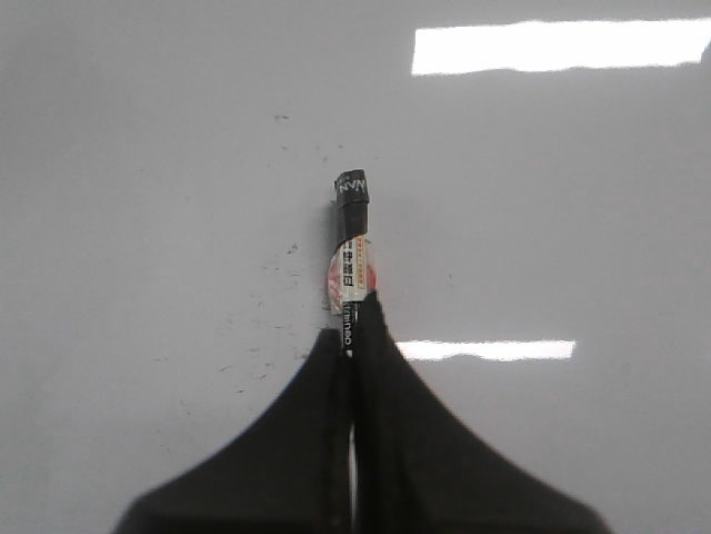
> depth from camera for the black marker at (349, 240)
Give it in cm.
about 32.3cm
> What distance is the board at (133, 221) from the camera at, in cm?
about 34.7cm
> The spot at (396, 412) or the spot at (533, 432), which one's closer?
the spot at (396, 412)
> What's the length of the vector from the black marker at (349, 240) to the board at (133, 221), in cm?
about 13.9cm
